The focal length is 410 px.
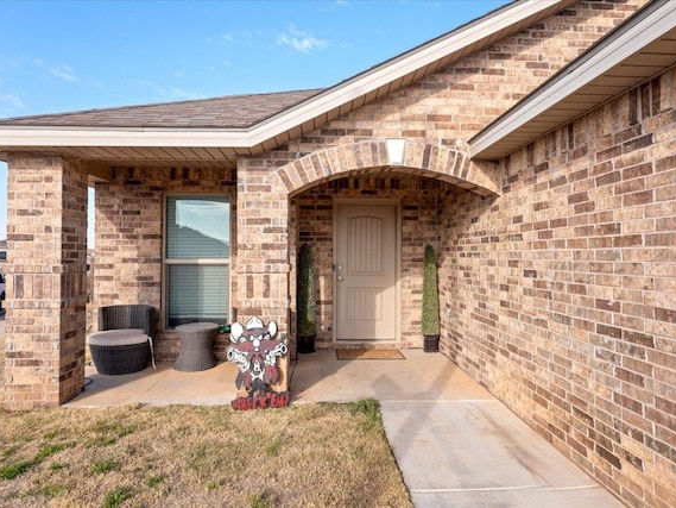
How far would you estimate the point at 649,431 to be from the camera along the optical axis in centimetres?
246

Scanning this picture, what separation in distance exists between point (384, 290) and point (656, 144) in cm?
467

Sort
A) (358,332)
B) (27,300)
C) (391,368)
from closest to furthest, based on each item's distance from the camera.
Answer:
(27,300)
(391,368)
(358,332)

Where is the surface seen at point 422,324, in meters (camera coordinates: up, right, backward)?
(-1.12, 1.35, -6.56)

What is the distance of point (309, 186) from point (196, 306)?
281 centimetres

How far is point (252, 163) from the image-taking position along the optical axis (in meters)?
4.35

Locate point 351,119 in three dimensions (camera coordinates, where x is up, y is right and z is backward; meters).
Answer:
(1.44, 0.14, -4.39)

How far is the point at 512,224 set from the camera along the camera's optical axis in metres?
4.16

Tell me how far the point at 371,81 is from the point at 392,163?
0.84 metres

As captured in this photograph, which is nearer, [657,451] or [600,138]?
[657,451]

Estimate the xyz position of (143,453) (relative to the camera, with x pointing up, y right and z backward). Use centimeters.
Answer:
(-158, -154, -324)

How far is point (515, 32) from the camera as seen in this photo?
466 centimetres

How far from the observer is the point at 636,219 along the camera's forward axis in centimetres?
258

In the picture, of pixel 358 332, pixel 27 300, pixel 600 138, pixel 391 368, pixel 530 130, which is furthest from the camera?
pixel 358 332

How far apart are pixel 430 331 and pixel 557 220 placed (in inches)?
133

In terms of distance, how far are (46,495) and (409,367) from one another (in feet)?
13.6

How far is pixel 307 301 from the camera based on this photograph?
6249 mm

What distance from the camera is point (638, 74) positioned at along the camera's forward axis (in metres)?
2.47

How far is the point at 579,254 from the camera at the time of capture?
10.3 ft

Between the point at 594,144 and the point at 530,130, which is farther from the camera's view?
the point at 530,130

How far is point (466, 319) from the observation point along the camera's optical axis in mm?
5421

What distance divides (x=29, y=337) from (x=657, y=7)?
5644 mm

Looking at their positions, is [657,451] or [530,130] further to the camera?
[530,130]
